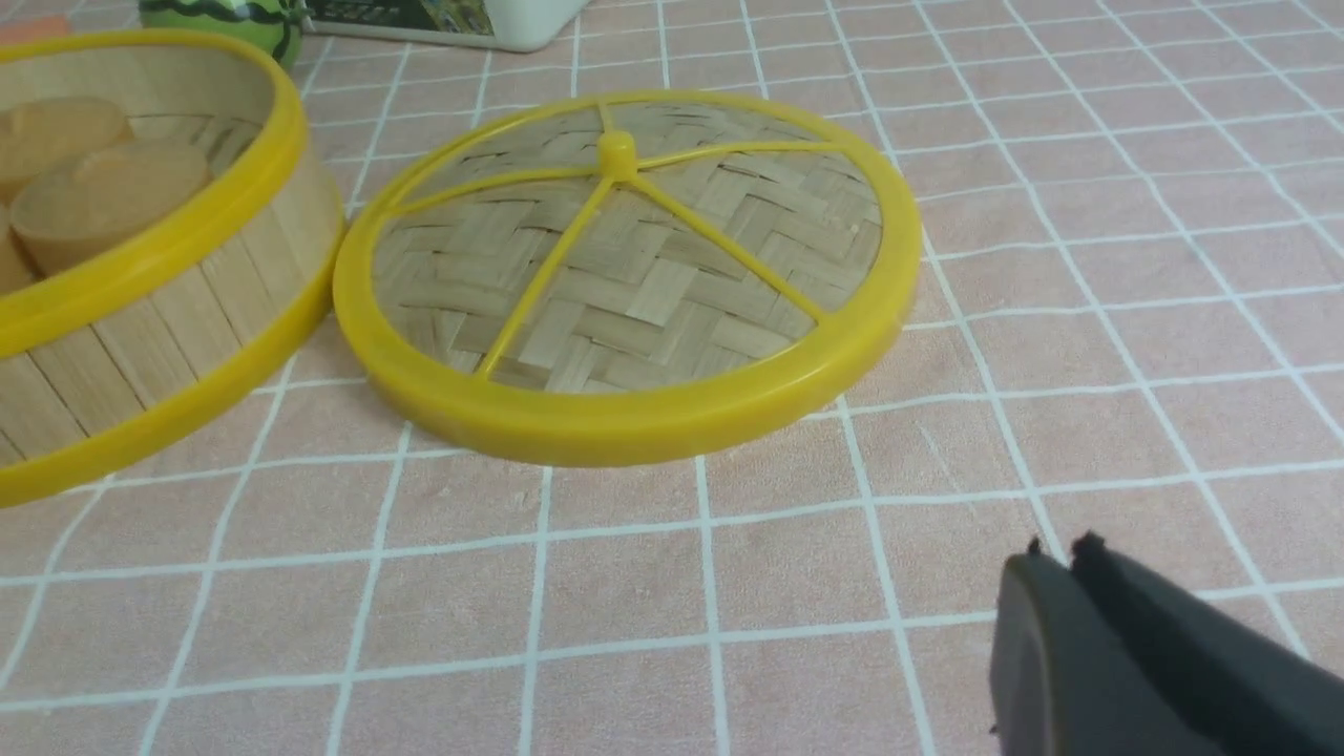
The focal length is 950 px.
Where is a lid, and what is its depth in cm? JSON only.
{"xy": [627, 271], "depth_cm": 33.3}
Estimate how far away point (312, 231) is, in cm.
36.7
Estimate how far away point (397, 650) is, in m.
0.26
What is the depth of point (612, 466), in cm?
30.4
